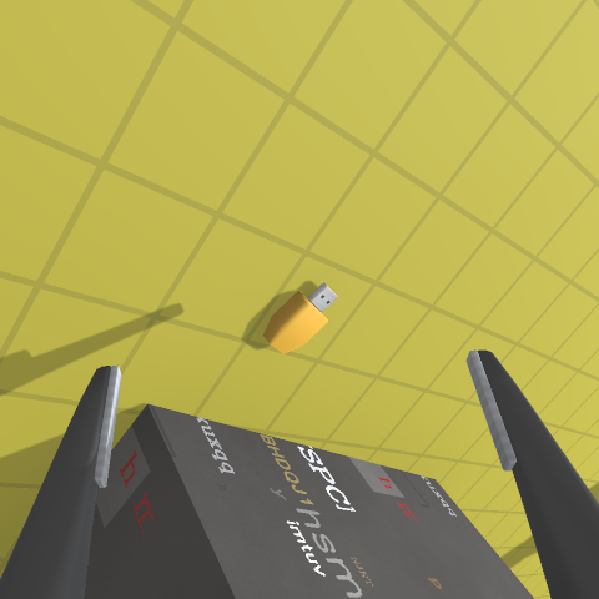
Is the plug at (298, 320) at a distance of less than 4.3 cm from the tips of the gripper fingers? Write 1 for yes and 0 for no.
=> 1
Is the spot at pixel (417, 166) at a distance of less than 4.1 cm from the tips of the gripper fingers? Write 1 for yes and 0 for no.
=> 0
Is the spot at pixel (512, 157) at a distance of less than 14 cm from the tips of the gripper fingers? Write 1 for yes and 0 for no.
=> 1
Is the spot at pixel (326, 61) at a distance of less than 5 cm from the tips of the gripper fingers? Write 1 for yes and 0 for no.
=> 0
